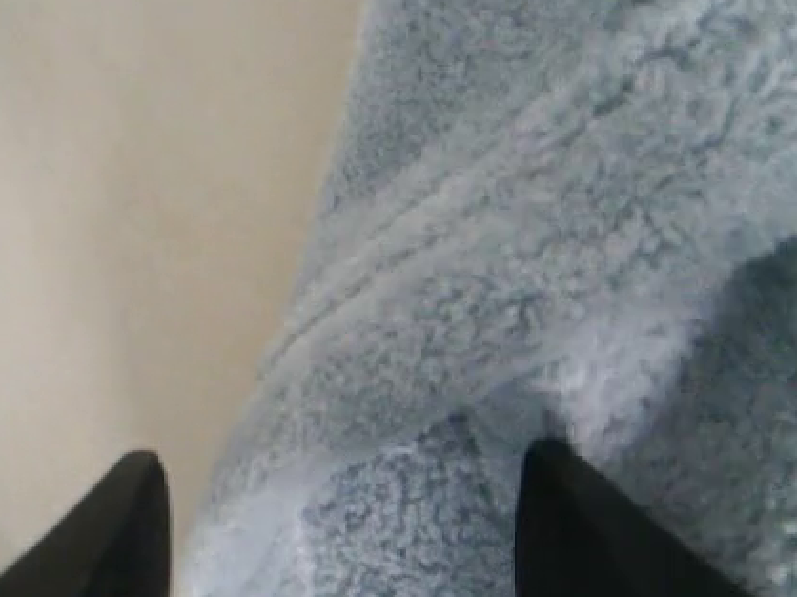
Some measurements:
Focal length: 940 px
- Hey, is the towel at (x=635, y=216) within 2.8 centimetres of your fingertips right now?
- no
